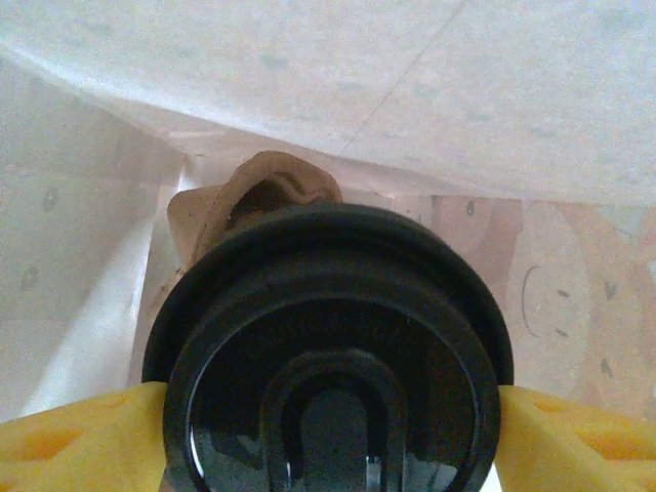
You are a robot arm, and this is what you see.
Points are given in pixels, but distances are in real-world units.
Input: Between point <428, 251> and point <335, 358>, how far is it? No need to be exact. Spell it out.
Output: Three centimetres
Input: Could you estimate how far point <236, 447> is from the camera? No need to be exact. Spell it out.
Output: Eight centimetres
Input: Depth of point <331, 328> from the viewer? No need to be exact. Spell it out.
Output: Eight centimetres
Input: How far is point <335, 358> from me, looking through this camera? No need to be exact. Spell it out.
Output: Eight centimetres
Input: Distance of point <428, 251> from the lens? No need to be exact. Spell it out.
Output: Nine centimetres
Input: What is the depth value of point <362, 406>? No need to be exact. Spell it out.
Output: Eight centimetres
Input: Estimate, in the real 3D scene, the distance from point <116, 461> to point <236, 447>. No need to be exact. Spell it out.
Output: Two centimetres
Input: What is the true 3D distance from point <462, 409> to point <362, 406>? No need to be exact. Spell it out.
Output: Two centimetres
